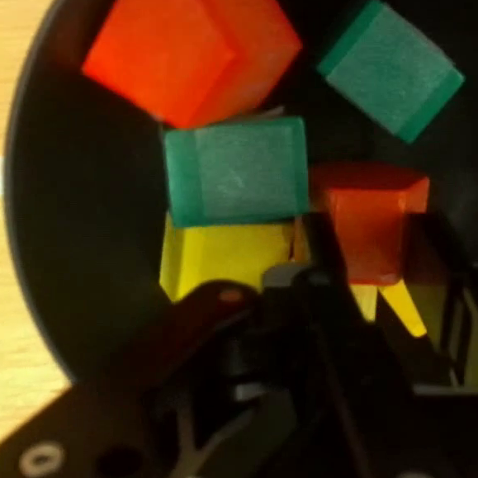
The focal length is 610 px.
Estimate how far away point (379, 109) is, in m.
0.18
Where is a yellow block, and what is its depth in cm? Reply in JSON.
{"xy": [215, 251], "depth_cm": 17.0}
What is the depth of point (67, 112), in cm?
15.1
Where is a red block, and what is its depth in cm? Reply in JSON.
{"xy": [196, 44], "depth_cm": 13.0}
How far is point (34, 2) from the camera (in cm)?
18.7
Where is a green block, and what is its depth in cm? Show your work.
Pixel: (387, 67)
Edges: (343, 32), (440, 110)
Apparent span = sqrt((440 - 343)**2 + (110 - 32)**2) = 124 px
Real span ~ 3.7 cm
Distance = focal length * real span / apparent span = 610 * 3.7 / 124 = 18.2 cm
